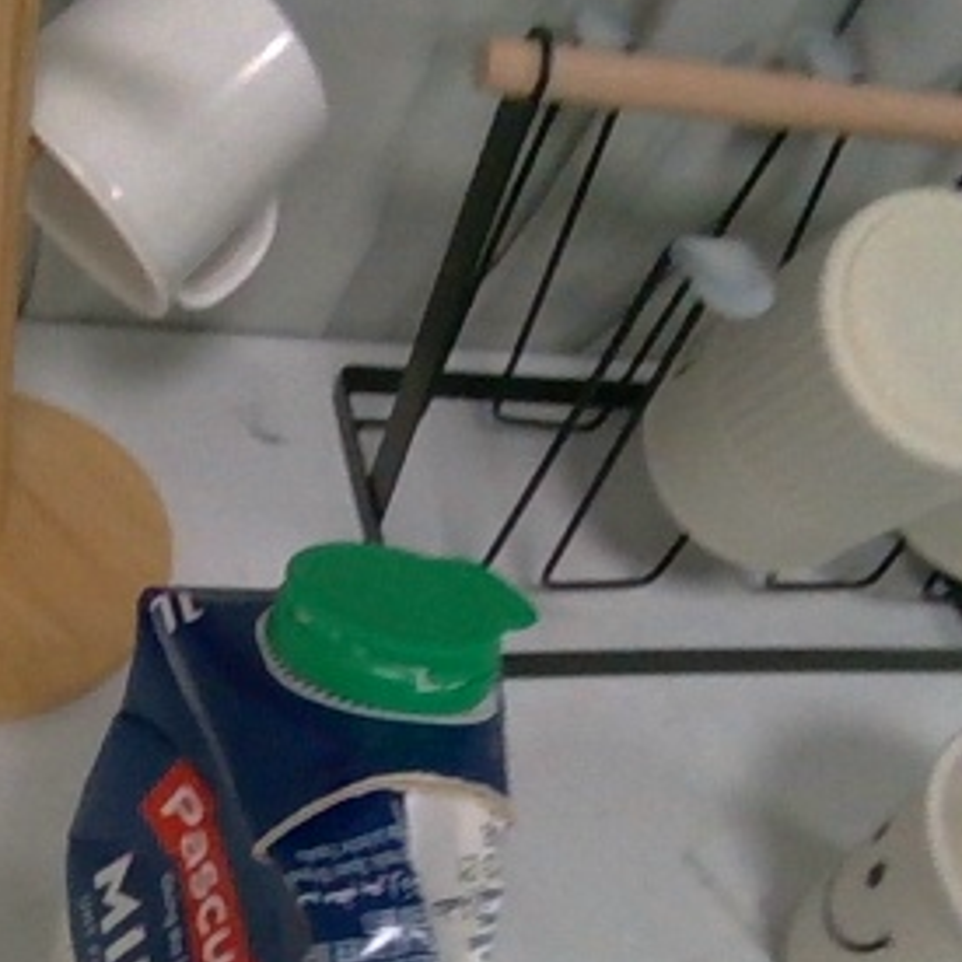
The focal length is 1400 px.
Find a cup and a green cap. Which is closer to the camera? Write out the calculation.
Cup: pixel (180, 96), depth ≈ 32.8 cm
Green cap: pixel (400, 631), depth ≈ 17.8 cm
Comparison: 17.8 < 32.8
Closer: green cap
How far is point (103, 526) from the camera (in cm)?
43.0
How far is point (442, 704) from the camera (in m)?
0.18
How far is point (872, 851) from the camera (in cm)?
36.3
